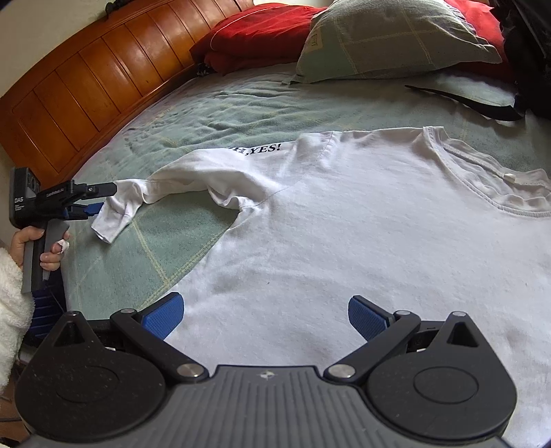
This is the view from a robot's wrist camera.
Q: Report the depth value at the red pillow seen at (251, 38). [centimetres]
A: 64.6 centimetres
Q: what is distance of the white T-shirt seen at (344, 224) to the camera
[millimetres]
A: 216 millimetres
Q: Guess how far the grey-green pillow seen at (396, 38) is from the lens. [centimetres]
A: 32.1 centimetres
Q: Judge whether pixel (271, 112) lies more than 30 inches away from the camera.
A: no
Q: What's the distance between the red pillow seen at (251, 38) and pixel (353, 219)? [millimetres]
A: 768 millimetres
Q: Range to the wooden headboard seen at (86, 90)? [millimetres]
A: 748 millimetres
